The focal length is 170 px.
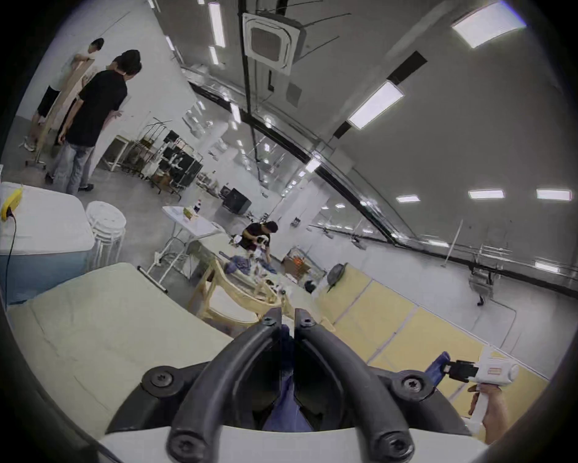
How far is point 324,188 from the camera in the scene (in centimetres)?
683.6

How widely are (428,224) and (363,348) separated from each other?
7150 millimetres

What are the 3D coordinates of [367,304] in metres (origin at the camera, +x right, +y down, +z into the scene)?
(1.099, 1.022, 2.161)

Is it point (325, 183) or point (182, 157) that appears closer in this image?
point (182, 157)

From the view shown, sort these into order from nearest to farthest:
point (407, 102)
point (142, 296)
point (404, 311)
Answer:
1. point (142, 296)
2. point (404, 311)
3. point (407, 102)

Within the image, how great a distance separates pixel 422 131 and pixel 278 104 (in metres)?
5.68

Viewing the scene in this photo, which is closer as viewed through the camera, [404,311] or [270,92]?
[404,311]

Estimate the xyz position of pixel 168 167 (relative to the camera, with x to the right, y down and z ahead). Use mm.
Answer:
(-3984, -2105, 4635)

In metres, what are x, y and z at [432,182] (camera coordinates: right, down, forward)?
(4.625, -1.598, 4.282)

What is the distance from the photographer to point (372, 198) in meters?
7.61

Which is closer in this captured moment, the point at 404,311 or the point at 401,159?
the point at 404,311

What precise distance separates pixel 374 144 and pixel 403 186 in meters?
2.04

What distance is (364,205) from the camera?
672.6 cm

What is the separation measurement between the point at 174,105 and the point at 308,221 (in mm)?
6524

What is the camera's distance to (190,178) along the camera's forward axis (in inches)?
231.92

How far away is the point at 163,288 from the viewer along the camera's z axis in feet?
4.31

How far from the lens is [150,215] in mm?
2502

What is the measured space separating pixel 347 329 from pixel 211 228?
7.159 ft

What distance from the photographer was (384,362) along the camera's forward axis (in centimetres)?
128.4

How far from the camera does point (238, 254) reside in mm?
2391

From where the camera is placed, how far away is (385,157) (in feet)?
16.78

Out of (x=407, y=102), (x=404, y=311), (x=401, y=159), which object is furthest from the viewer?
(x=401, y=159)

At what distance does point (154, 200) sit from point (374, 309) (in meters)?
4.67
